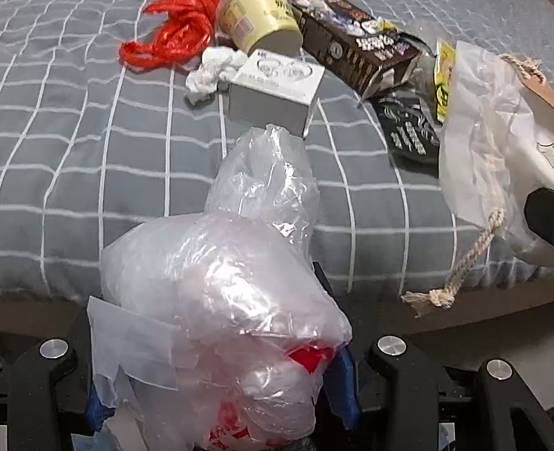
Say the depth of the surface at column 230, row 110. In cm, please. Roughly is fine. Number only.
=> 32
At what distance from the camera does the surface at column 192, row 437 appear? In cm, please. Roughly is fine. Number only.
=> 8
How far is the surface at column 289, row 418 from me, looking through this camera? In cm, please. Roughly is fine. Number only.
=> 8
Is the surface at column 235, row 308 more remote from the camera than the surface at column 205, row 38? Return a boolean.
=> false
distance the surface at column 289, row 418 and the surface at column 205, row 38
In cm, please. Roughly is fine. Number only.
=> 35
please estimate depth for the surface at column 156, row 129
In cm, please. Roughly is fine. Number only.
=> 29
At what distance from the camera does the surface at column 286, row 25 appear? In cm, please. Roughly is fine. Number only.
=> 34
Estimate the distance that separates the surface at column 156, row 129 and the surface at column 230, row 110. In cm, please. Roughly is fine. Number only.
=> 7
